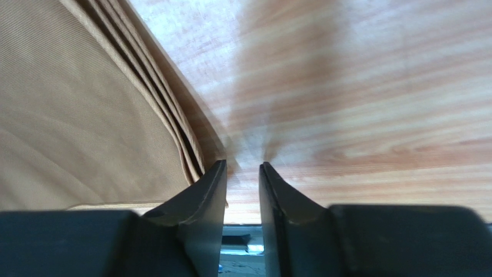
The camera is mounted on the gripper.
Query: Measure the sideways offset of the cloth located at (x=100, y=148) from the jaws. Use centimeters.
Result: Left: 10.8 centimeters
